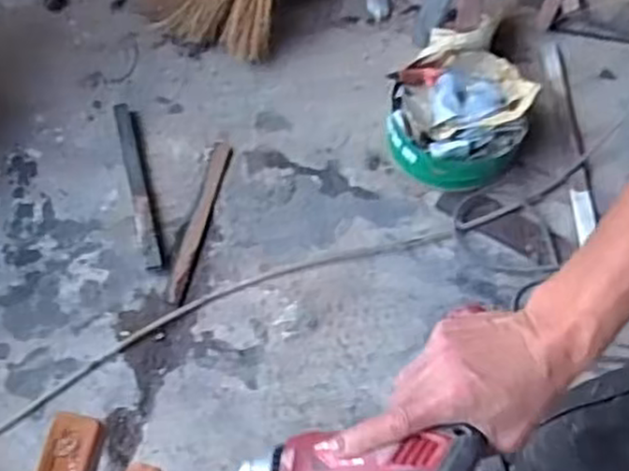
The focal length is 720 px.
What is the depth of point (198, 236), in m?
1.45
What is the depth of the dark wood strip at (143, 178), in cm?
146.7
